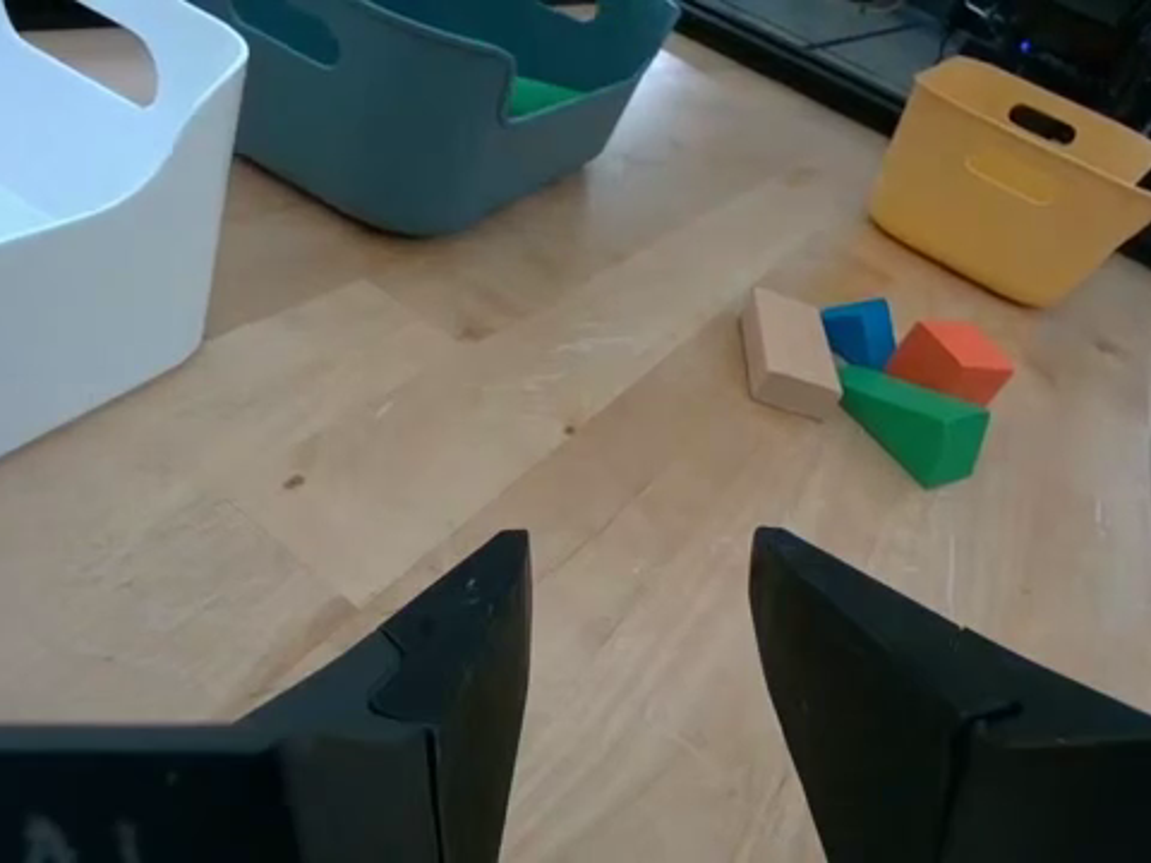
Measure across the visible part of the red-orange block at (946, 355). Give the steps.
True size: about 4.0 cm
Edges: (903, 341), (1008, 375)
Size in pixels = sqrt((1008 - 903)^2 + (375 - 341)^2) = 110 px
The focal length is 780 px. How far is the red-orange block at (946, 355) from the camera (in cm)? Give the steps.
Depth = focal length * true size / size in pixels = 780 * 4.0 / 110 = 28.4 cm
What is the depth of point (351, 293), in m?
0.254
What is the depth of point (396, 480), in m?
0.199
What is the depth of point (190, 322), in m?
0.200
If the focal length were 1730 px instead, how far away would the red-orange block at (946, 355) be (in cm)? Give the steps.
Depth = focal length * true size / size in pixels = 1730 * 4.0 / 110 = 62.9 cm
